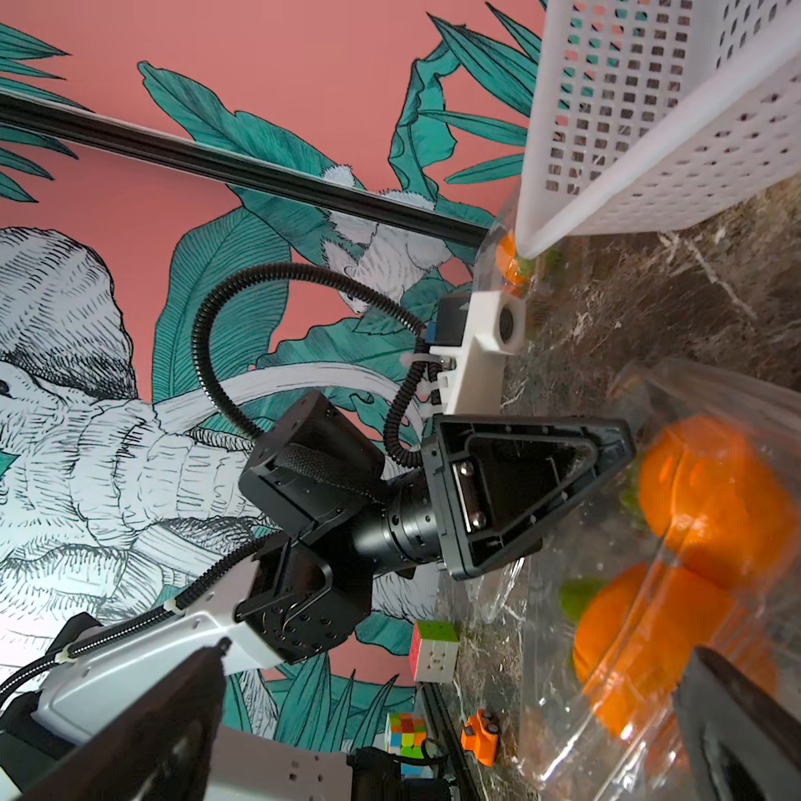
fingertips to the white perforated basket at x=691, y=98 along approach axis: 10.6 centimetres.
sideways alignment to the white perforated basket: Right 7.6 centimetres.
